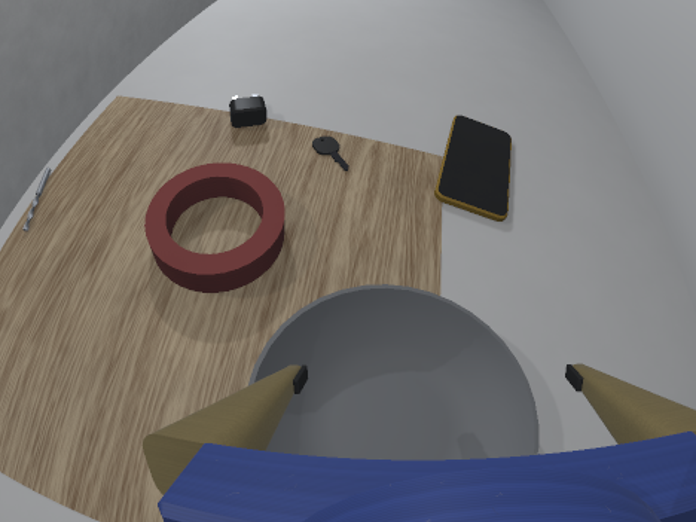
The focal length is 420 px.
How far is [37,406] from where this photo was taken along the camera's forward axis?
0.22 meters

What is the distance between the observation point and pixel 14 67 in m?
0.48

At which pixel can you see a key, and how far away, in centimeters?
[330, 149], 39.0 centimeters

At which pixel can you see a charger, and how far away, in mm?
[247, 112], 383 mm

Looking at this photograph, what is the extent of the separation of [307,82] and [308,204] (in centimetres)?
19.8

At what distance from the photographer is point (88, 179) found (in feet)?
1.10

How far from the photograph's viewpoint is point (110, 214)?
0.32 metres

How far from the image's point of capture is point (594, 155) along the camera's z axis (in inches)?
18.73

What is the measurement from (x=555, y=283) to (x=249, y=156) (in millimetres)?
304

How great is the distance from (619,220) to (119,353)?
1.656 ft

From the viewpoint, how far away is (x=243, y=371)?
0.26 metres

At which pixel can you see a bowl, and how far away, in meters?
[399, 379], 0.266 meters

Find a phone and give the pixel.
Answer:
(476, 170)

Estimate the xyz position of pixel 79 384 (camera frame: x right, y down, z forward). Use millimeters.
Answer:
(-186, 82, 235)

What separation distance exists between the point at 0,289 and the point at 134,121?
0.22 m

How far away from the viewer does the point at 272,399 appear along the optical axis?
13.3cm

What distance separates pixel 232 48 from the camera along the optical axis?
493mm

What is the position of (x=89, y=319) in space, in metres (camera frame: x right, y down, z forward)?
(-0.190, 0.042, 0.263)
